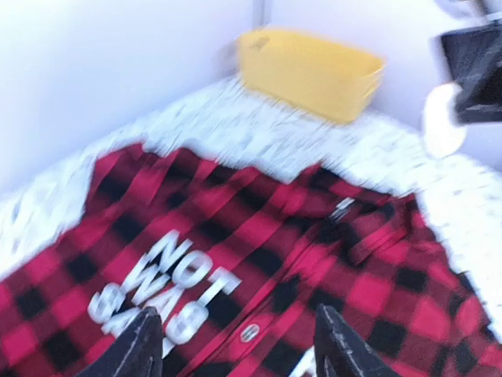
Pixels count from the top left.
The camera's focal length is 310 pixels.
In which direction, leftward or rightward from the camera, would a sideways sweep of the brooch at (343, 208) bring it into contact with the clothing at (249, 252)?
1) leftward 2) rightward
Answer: 1
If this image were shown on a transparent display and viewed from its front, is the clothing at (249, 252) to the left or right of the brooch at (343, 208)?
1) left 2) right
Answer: 1
